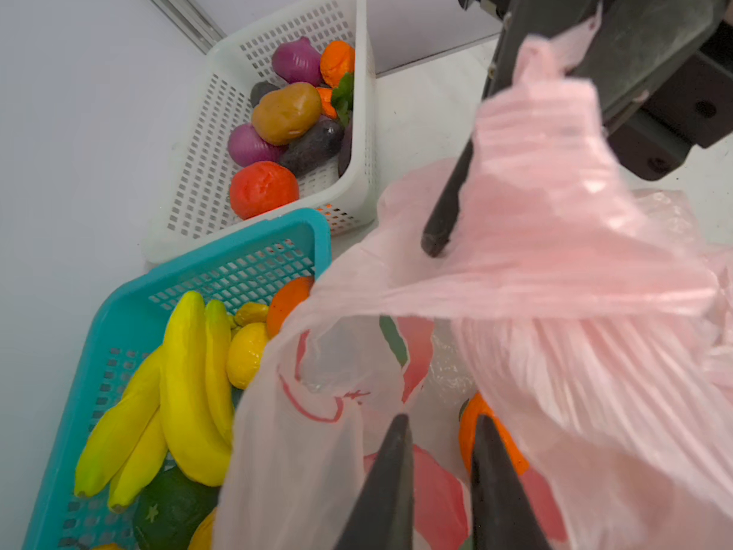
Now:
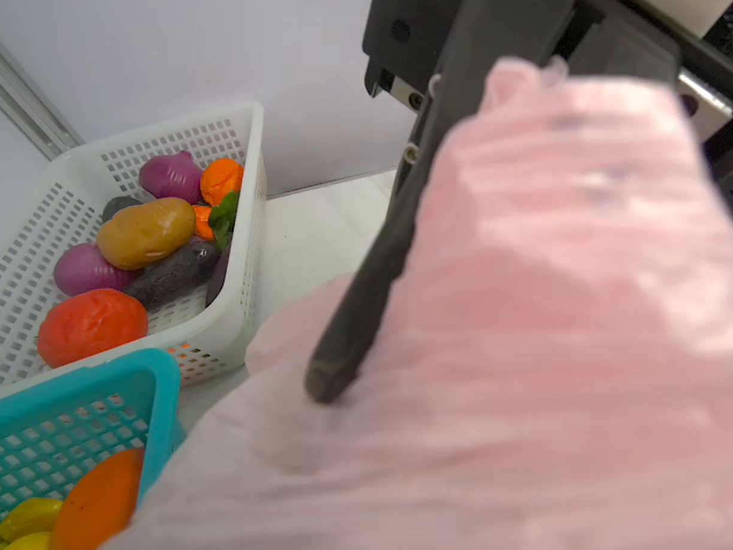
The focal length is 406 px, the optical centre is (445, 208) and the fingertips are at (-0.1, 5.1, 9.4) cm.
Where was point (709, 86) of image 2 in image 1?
out of view
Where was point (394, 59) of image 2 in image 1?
out of view
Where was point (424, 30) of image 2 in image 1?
out of view
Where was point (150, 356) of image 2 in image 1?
[307, 214]
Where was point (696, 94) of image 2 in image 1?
out of view
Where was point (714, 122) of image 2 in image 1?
out of view
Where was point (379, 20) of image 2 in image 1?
out of view
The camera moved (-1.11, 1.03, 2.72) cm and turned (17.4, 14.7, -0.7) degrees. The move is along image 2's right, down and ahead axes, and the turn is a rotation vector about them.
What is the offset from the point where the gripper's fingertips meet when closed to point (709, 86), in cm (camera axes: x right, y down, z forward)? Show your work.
Same point in image 1: out of view, so can't triangulate
Depth ≈ 9.2 cm
Right of the camera ≈ 6.0 cm
Down from the camera ≈ -2.6 cm
Offset = (right, down, depth) - fingertips = (6.0, -2.6, 9.2) - (-0.1, 5.1, 9.4) = (6.1, -7.7, -0.2) cm
Between the fingers? no
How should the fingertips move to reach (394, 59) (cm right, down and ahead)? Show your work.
Same point in image 1: out of view, so can't triangulate
Depth ≈ 11.5 cm
Right of the camera ≈ -1.4 cm
Down from the camera ≈ -4.0 cm
Offset = (right, down, depth) - fingertips = (-1.4, -4.0, 11.5) - (-0.1, 5.1, 9.4) = (-1.3, -9.1, 2.1) cm
Between the fingers? no
